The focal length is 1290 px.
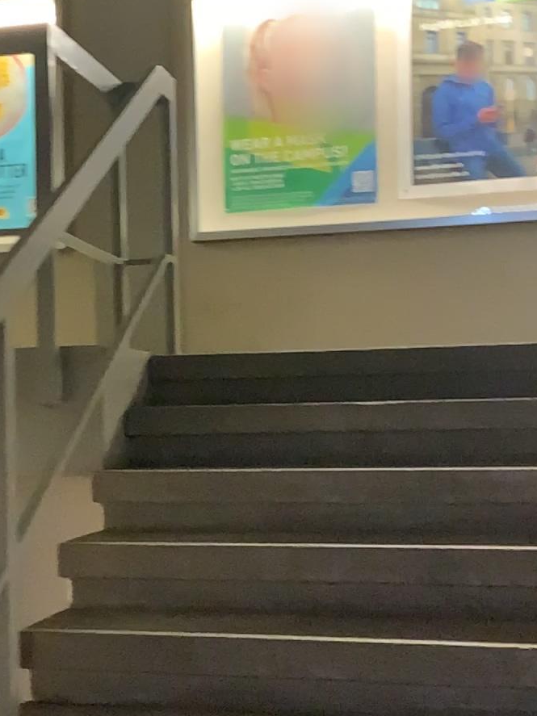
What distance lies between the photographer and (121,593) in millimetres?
3043

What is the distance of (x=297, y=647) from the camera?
9.02 ft

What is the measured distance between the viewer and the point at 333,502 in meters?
3.29

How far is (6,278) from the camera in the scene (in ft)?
9.05

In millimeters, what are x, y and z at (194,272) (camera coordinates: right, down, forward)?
(-251, -289, 4371)

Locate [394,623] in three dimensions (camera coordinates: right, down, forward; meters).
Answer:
(0.27, 0.58, 2.84)

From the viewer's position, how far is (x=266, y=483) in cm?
335

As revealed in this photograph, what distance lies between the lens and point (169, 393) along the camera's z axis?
3789 mm

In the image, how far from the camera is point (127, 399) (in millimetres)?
3748

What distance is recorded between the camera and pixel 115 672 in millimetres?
2757

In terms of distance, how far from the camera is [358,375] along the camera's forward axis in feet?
12.6
